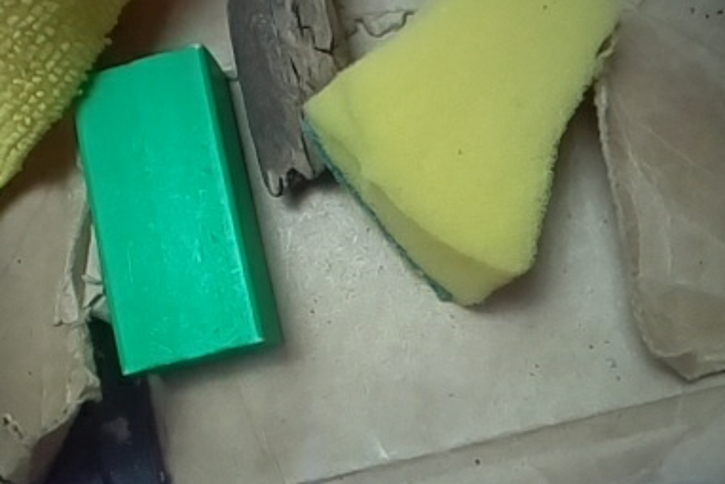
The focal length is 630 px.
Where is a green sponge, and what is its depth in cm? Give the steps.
Location: (173, 207)
Opposite edges: (139, 59), (203, 359)
Span in pixels = √((203 - 139)² + (359 - 59)²) = 307 px
Actual span ≈ 6.0 cm
Depth = focal length · actual span / span in pixels = 630 · 6.0 / 307 = 12.3 cm
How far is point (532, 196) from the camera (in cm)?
10.4
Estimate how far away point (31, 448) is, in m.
0.106
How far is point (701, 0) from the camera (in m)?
0.118
